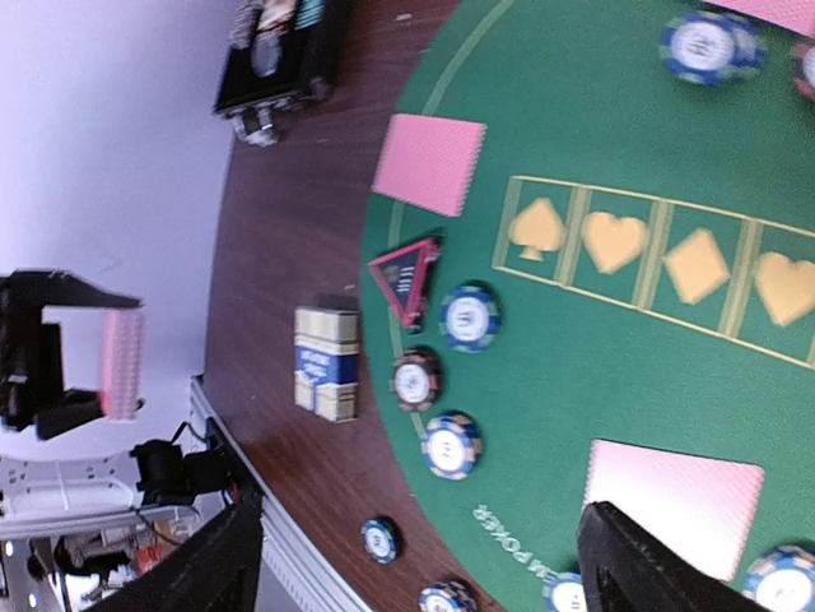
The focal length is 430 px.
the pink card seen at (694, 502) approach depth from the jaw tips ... 48 millimeters.
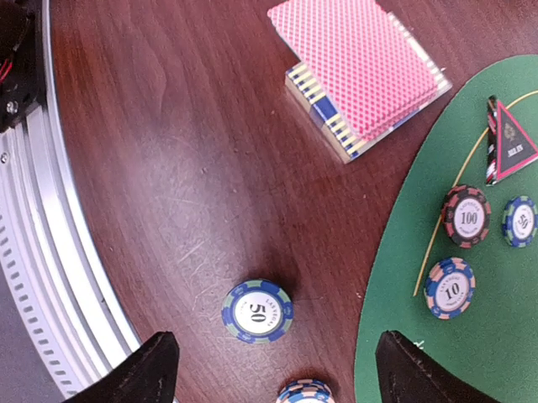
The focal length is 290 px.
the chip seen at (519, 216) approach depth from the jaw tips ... 80 millimeters.
